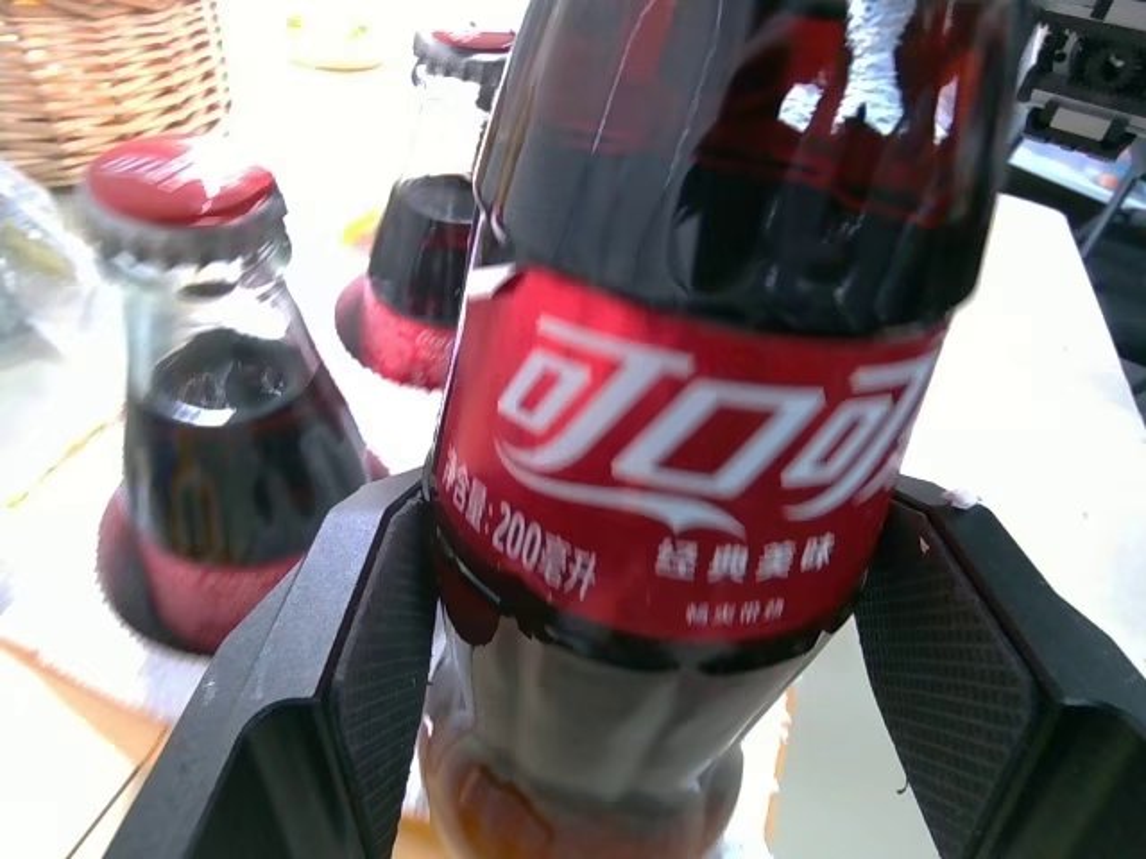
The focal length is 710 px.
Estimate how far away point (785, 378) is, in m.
0.058
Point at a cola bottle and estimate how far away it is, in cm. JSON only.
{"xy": [634, 487], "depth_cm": 6.2}
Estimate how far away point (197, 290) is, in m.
0.109
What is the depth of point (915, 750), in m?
0.076
